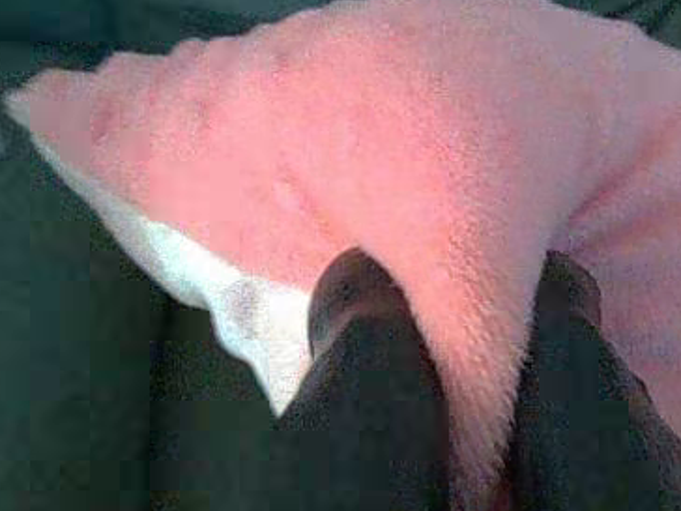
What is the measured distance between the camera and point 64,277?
15.60 inches

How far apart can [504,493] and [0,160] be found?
41.0 cm

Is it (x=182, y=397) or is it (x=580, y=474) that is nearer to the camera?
(x=580, y=474)

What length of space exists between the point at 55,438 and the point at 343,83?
0.291 meters

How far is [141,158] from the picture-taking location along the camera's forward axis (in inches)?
5.23

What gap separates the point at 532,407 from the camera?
0.062 metres

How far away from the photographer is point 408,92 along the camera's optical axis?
9.0 cm

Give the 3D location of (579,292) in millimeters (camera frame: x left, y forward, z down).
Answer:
(-24, 75, 4)

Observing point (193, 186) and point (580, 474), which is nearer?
point (580, 474)

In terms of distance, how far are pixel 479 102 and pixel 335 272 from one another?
1.03 inches

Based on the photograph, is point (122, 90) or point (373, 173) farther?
point (122, 90)

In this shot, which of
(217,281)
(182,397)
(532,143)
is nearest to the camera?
(532,143)

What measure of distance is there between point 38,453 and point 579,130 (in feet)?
0.977

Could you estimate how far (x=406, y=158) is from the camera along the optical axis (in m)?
0.085

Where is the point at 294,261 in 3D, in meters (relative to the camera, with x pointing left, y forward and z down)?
(0.006, 0.107, 0.001)

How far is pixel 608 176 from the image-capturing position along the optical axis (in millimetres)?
106

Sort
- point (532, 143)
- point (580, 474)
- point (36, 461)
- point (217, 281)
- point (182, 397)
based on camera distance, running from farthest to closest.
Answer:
point (182, 397) → point (36, 461) → point (217, 281) → point (532, 143) → point (580, 474)

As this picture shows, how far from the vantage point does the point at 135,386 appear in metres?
0.423

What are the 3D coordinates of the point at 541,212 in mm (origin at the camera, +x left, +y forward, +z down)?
(-22, 82, -5)

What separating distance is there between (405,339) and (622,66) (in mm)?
64

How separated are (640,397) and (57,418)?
0.327m

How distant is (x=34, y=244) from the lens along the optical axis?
1.296 feet

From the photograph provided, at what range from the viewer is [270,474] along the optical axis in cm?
6.1
